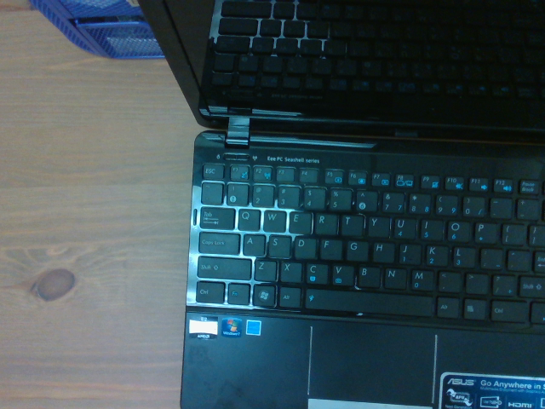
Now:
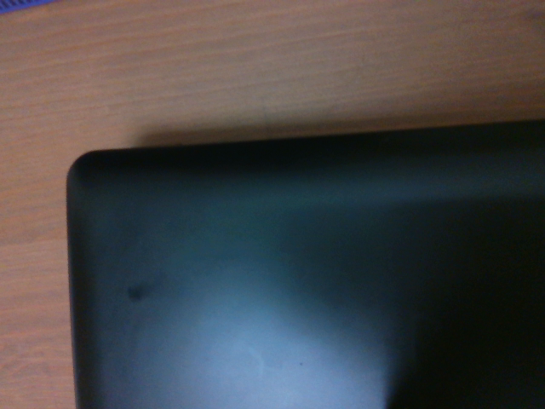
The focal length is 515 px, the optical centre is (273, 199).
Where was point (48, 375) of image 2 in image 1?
[126, 268]
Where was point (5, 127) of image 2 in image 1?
[133, 119]
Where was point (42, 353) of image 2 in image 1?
[125, 254]
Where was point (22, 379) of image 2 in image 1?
[105, 271]
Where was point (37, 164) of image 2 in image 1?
[149, 141]
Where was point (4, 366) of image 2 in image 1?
[94, 262]
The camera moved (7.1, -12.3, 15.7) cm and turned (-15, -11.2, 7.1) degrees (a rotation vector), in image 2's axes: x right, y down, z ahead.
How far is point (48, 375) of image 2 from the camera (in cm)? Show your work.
Match in image 1: (126, 268)
Lens distortion: small
With the camera's turn undone = (126, 268) rotated by (15, 11.2, -7.1) degrees = (232, 143)
Shift in y = 143 - 375 = -232 px
Pixels from centre = 143 - 199 = -56 px
Depth = (focal length × move down - pixels from centre × move ahead) / shift = (515 × (-12.3) - (-56) × 15.7) / (-232) = (-6334.5 - (-879.2)) / (-232) = -5455.3 / (-232) = 23.5 cm
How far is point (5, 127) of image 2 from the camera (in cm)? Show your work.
Match in image 1: (133, 119)
Lens distortion: small
With the camera's turn undone = (133, 119) rotated by (15, 11.2, -7.1) degrees = (213, -10)
Shift in x = 213 - 5 = 208 px
Pixels from centre = 213 - 273 = -60 px
Depth = (focal length × move right - pixels from centre × move ahead) / shift = (515 × 7.1 - (-60) × 15.7) / 208 = (3656.5 - (-942)) / 208 = 4598.5 / 208 = 22.1 cm
